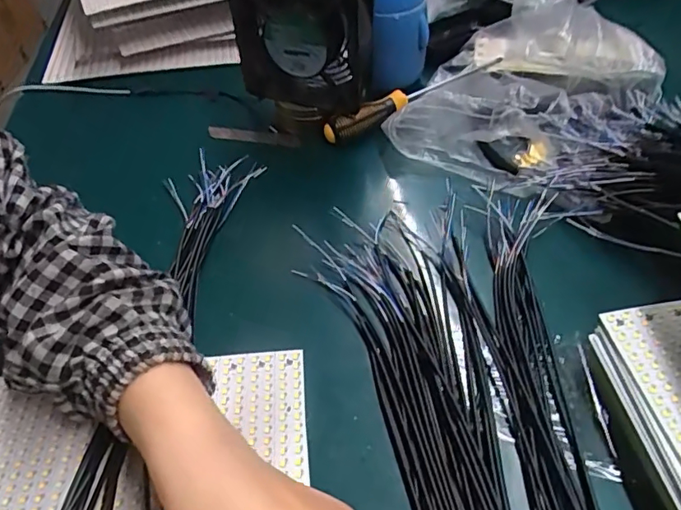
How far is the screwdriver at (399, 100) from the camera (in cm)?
52.2
